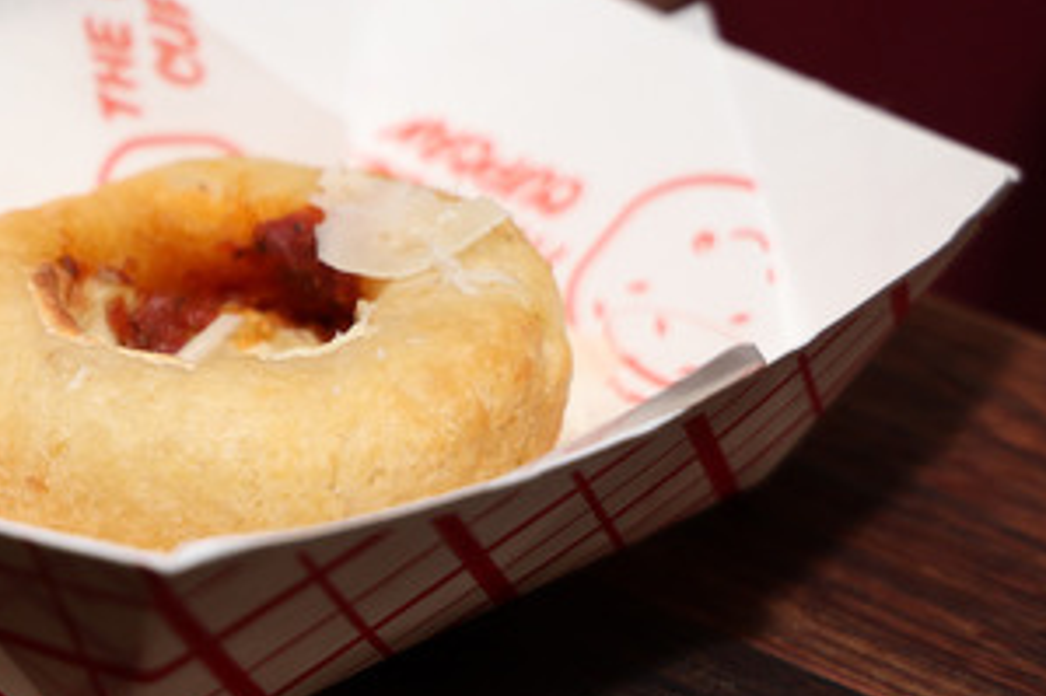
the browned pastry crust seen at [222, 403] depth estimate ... 39.6 centimetres
